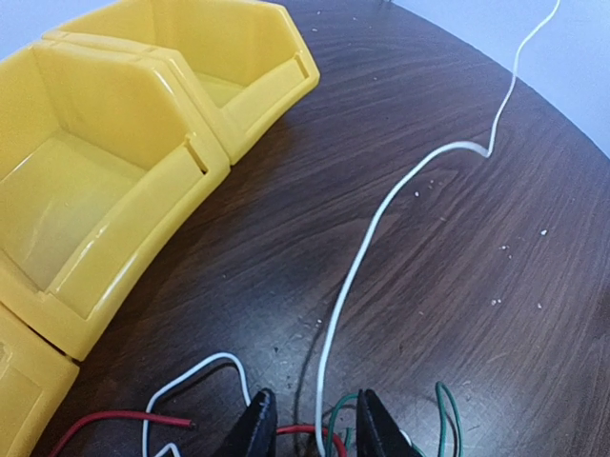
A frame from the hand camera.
the yellow bin at [238, 56] position wrt fingertips (inches; count right and up and forward as positive): -2.5, 5.0, 8.1
